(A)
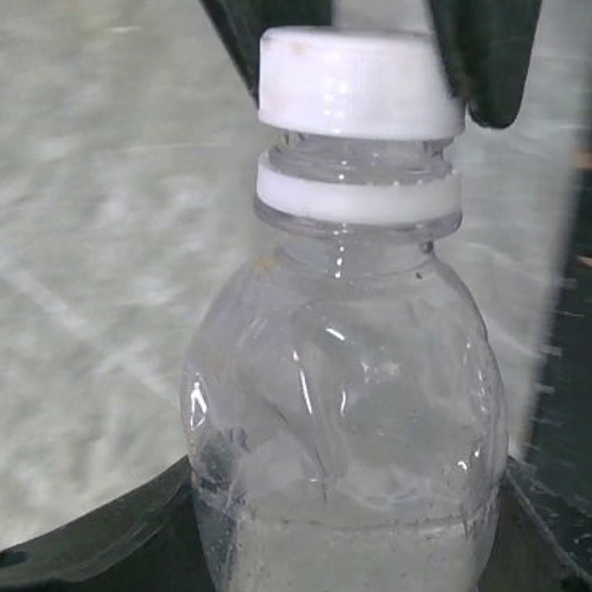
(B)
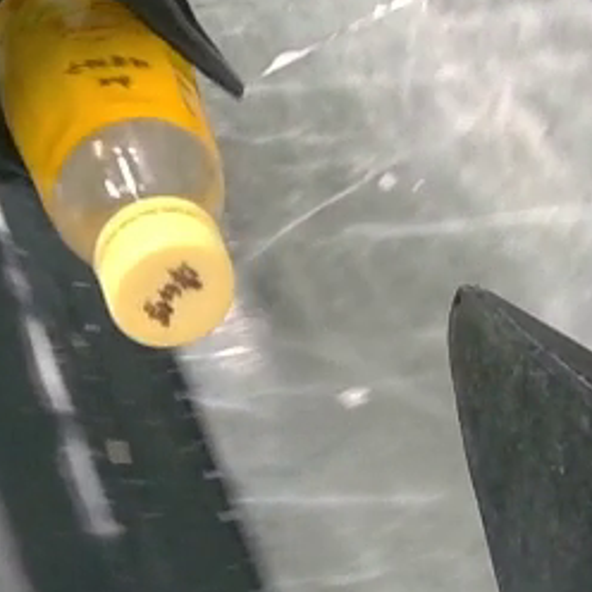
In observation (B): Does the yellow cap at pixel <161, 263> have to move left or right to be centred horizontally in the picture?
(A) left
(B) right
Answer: (B) right
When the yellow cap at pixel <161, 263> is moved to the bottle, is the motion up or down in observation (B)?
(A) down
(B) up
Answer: (B) up
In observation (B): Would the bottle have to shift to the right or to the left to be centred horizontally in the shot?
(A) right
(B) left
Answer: (A) right
